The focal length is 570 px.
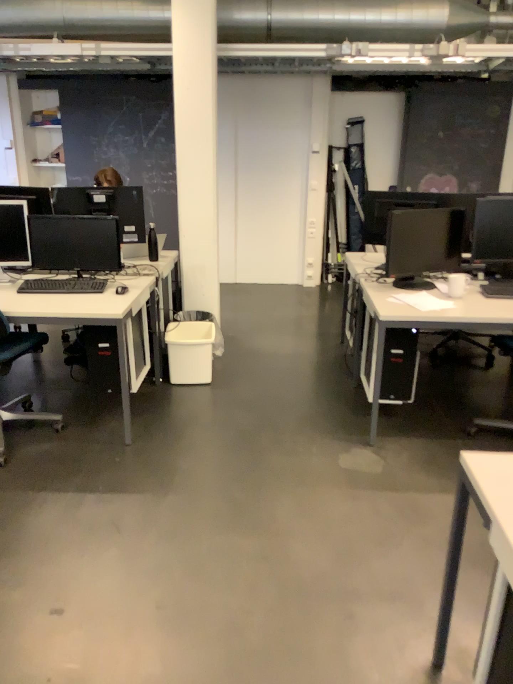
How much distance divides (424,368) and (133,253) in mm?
2218

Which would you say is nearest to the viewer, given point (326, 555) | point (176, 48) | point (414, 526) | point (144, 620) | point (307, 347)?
point (144, 620)

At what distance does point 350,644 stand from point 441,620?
0.31 metres

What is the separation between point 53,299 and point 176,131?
1696 millimetres

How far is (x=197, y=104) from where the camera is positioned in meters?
3.89

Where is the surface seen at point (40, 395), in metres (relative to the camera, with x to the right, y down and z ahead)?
(-1.29, 0.37, 3.40)

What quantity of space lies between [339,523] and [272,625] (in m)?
0.61

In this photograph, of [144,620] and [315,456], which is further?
[315,456]

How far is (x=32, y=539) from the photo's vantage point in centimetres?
226

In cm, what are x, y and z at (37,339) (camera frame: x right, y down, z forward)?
(-120, 3, 312)

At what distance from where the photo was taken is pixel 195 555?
86.1 inches

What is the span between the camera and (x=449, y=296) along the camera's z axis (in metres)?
3.05

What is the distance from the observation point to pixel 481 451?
1.79 meters

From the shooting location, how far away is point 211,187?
412 centimetres

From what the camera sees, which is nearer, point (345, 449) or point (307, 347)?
point (345, 449)

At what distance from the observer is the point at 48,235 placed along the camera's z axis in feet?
10.6

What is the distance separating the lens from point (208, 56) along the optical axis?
3902mm

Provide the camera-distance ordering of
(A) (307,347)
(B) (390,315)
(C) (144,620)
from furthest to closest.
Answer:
(A) (307,347) > (B) (390,315) > (C) (144,620)

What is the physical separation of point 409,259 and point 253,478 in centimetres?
150

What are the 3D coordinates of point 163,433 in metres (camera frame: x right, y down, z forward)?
(-0.51, 0.54, 3.11)

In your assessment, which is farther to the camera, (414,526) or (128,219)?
(128,219)

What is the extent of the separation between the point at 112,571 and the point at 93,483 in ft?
2.01

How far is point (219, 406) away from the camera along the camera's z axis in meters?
3.44
